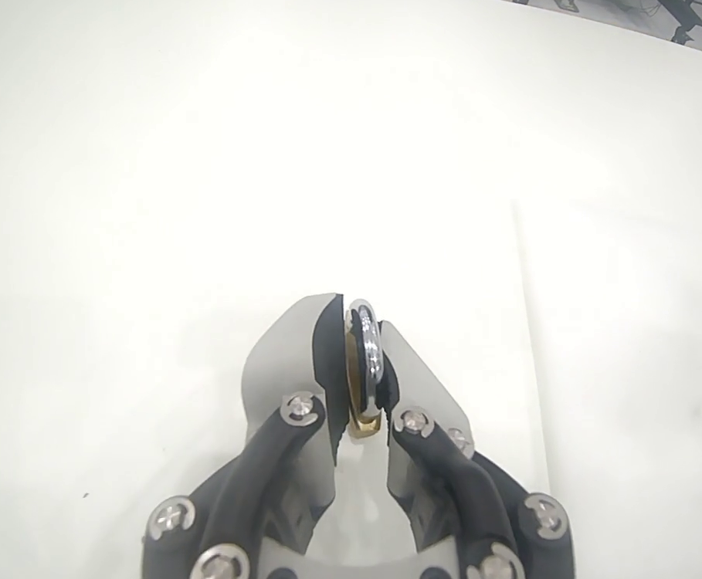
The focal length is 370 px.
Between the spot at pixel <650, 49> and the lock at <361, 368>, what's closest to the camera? the lock at <361, 368>
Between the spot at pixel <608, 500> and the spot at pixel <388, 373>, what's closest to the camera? the spot at pixel <388, 373>
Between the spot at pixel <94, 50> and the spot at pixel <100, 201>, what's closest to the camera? the spot at pixel <100, 201>
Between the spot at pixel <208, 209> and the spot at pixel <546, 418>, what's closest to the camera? the spot at pixel <546, 418>
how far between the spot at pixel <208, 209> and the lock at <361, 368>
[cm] Roughly 12.7 cm.
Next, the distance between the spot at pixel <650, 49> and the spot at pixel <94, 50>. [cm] Somewhere around 46.3 cm.
